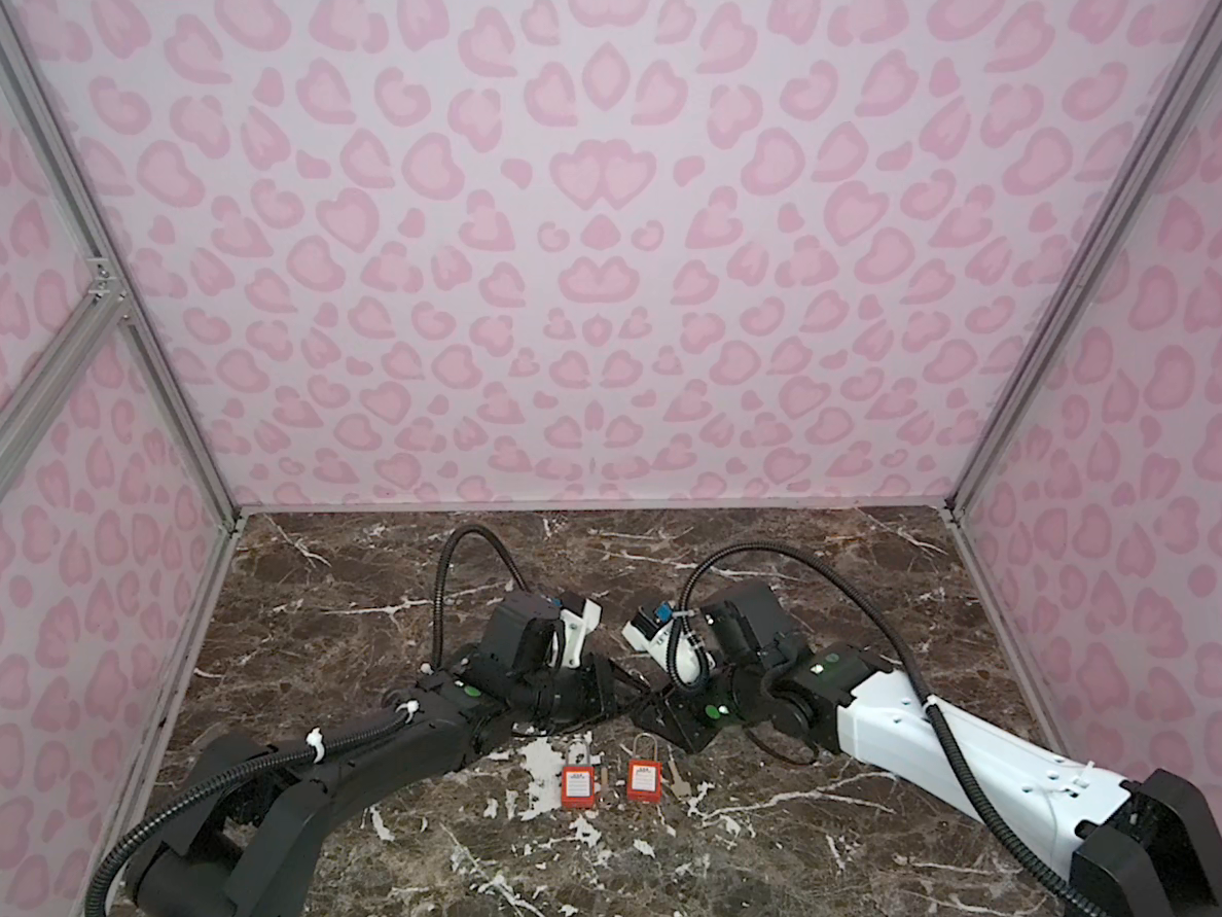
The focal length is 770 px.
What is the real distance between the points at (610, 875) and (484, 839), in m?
0.15
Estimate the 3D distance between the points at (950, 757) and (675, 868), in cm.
44.1
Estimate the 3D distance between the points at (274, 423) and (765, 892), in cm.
91.7
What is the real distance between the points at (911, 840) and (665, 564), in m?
0.48
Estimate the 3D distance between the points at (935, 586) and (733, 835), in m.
0.51
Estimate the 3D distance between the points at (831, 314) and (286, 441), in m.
0.80
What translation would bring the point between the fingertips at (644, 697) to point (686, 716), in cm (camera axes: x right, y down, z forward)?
2.8, 0.1, -10.9
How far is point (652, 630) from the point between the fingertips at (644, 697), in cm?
13.1
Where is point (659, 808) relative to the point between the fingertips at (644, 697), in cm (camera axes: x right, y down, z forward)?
2.5, 14.2, 6.2
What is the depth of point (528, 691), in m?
0.74
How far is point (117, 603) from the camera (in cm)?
99.1
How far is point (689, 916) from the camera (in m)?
0.84
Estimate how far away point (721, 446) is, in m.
1.19
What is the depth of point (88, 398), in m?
0.93
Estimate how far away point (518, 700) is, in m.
0.73
